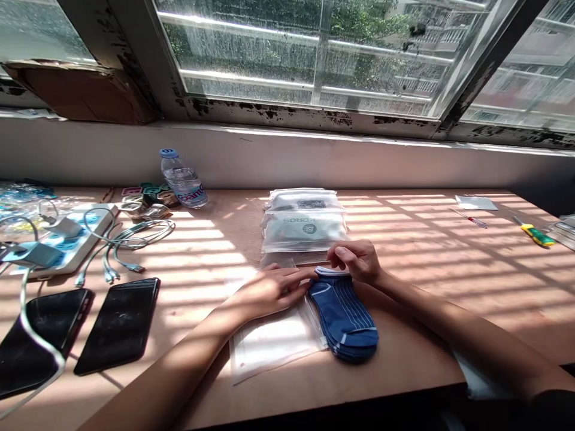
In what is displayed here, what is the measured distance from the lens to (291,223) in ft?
1.367

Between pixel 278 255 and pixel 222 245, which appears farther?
pixel 222 245

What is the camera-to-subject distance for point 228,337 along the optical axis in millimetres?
281

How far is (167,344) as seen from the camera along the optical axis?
1.033ft

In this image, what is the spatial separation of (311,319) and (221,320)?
5.51 inches

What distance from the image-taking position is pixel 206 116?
53.8 cm

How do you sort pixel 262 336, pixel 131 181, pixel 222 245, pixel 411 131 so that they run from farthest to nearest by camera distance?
pixel 131 181 → pixel 411 131 → pixel 222 245 → pixel 262 336

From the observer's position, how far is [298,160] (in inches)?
21.78

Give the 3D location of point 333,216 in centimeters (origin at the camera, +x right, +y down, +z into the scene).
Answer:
(11.1, 0.4, 42.9)

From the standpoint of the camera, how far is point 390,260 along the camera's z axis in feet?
1.336

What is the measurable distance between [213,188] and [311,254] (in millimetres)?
451

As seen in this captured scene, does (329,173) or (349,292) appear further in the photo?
(329,173)

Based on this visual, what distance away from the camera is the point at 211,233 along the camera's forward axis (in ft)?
1.626

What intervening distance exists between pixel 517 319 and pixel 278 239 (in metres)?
0.503

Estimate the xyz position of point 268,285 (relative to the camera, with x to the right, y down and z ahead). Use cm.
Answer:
(-2.8, 15.1, 31.4)

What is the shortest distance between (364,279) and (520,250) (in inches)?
20.27

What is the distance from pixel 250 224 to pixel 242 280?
190 mm

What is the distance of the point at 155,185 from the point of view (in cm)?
60.2

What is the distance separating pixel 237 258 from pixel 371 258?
0.286m

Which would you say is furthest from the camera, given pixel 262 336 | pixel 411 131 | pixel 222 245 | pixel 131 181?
pixel 131 181

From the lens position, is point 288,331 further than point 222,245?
No

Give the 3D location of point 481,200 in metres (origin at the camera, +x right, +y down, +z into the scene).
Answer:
(0.699, -0.074, 0.577)

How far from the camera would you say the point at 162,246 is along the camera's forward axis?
0.470 metres
